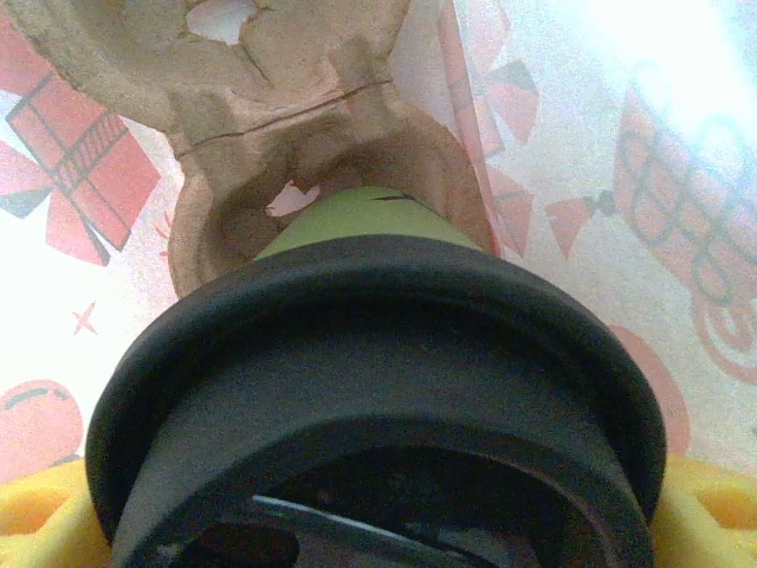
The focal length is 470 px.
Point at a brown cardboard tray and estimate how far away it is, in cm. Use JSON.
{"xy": [238, 131], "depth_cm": 12.9}
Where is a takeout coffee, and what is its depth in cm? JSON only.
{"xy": [368, 343], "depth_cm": 5.7}
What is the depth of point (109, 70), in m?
0.119
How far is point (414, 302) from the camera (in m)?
0.063
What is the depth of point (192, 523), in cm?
5.2
